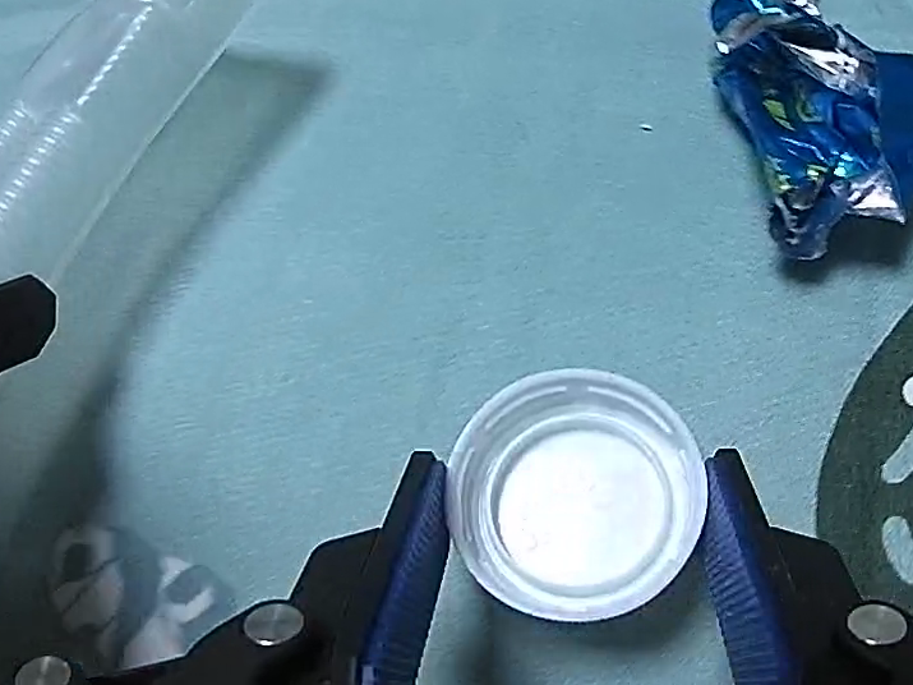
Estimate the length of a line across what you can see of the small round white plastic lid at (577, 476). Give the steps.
Actual size ≈ 4.0 cm
Edge pixels: (577, 368), (577, 623)
Size in pixels = 623 − 368 = 255 px
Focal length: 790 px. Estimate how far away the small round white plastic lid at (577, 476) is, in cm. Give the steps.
Depth = focal length × actual size / size in pixels = 790 × 4.0 / 255 = 12.4 cm
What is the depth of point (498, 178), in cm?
18.6
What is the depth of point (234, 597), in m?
0.138
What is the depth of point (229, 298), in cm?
17.4
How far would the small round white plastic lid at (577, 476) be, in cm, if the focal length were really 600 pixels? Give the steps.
Depth = focal length × actual size / size in pixels = 600 × 4.0 / 255 = 9.4 cm
